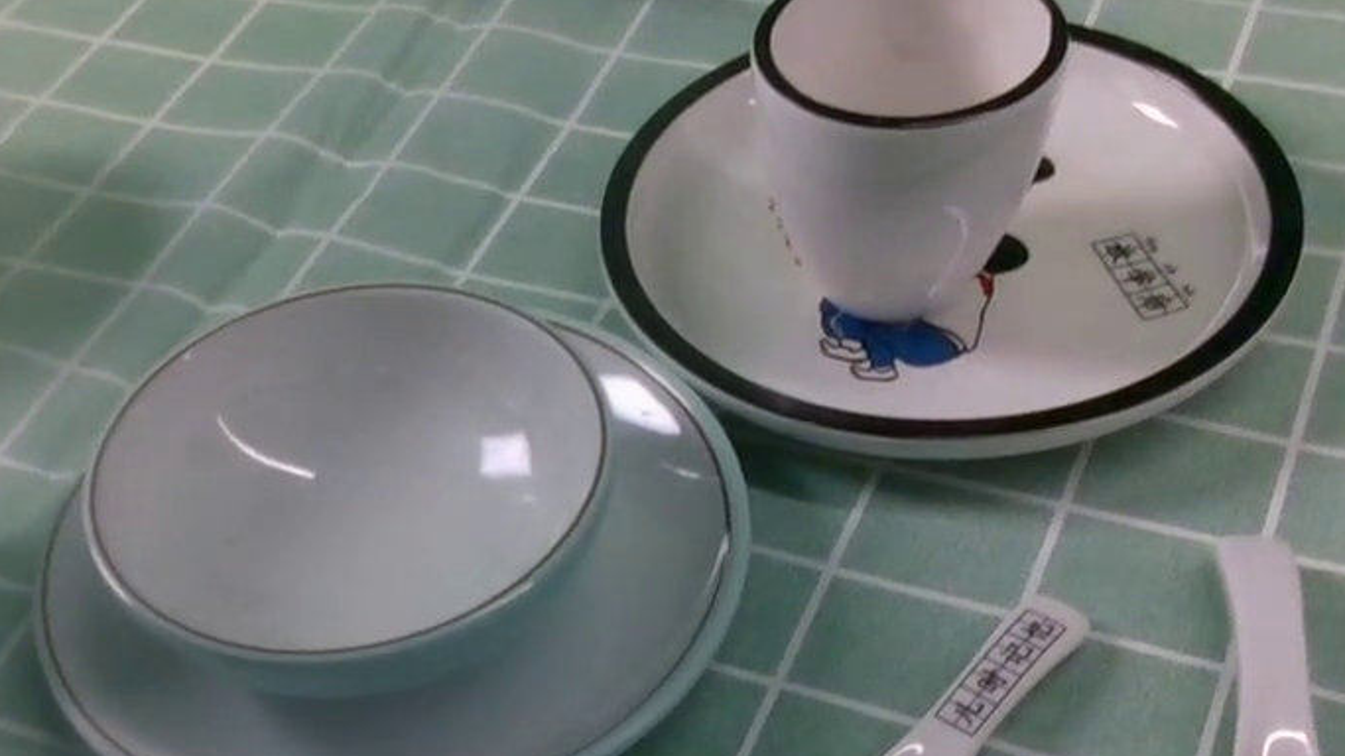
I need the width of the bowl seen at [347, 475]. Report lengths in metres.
About 0.128 m.

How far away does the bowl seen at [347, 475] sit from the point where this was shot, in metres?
About 0.441 m.

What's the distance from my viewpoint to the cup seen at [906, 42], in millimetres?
About 472 mm.

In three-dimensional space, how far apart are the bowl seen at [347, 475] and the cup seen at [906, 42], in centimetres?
About 18.8 cm.

